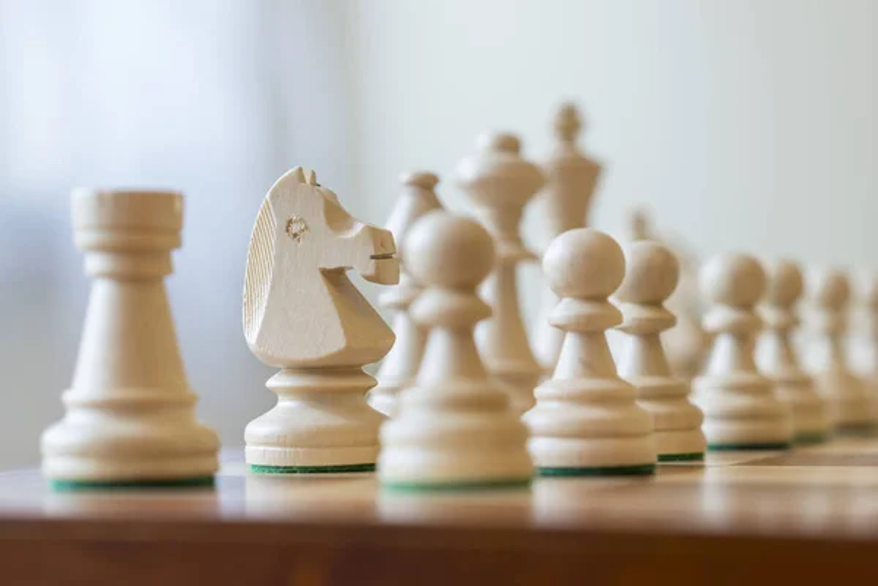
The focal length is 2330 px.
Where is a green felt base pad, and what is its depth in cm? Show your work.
Location: (130, 484)
Edge pixels: (50, 485), (212, 482)
Size in the image = sqrt((212 - 50)^2 + (485 - 482)^2) = 162 px
Actual size ≈ 2.9 cm
Depth = focal length * actual size / size in the image = 2330 * 2.9 / 162 = 41.7 cm
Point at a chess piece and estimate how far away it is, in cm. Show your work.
Location: (313, 328)
Edge pixels: (310, 173), (316, 469)
Size in the image = sqrt((316 - 310)^2 + (469 - 173)^2) = 296 px
Actual size ≈ 5.9 cm
Depth = focal length * actual size / size in the image = 2330 * 5.9 / 296 = 46.4 cm
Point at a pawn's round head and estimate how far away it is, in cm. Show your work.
Location: (448, 251)
Edge pixels: (403, 242), (493, 260)
Size in the image = sqrt((493 - 403)^2 + (260 - 242)^2) = 92 px
Actual size ≈ 1.6 cm
Depth = focal length * actual size / size in the image = 2330 * 1.6 / 92 = 40.5 cm
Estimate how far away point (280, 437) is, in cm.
46.3
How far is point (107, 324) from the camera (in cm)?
42.7
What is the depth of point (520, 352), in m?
0.568
